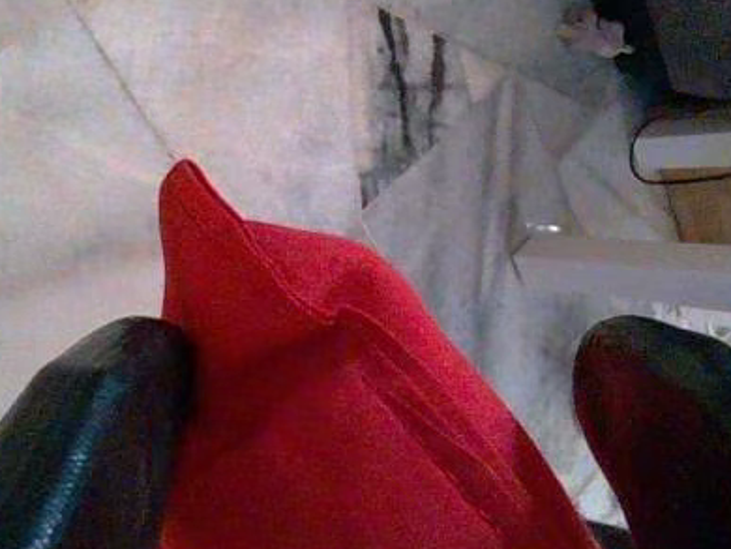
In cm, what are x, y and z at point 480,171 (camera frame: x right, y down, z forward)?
(13.8, -12.4, 92.3)

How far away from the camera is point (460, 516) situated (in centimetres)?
8.7

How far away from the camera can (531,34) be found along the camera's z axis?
94.6 cm

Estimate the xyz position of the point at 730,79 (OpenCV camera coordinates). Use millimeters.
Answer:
(437, -234, 928)

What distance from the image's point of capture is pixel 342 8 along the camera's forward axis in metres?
0.781

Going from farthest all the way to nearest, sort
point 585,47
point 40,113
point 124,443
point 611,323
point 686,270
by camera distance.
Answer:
point 585,47
point 686,270
point 40,113
point 611,323
point 124,443

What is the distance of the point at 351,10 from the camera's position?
787 mm

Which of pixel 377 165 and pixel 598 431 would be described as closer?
pixel 598 431

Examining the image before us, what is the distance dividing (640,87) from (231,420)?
3.518ft

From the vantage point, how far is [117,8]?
2.115ft

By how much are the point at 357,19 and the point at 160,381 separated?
76.3 centimetres

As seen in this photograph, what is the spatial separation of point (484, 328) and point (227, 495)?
2.893 feet

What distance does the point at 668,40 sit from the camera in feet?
3.107

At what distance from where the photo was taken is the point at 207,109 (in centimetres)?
70.3

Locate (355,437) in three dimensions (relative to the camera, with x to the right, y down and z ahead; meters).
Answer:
(-0.001, 0.020, 0.092)

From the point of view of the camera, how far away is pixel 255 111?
0.734 metres

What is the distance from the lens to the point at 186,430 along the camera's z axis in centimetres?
9.5

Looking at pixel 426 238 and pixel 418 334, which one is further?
pixel 426 238

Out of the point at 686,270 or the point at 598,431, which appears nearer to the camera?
the point at 598,431

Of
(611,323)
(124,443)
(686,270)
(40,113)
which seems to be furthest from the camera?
(686,270)

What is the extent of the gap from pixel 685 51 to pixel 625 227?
0.265m

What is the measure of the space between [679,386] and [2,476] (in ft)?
0.212

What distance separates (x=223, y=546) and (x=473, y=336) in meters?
0.871
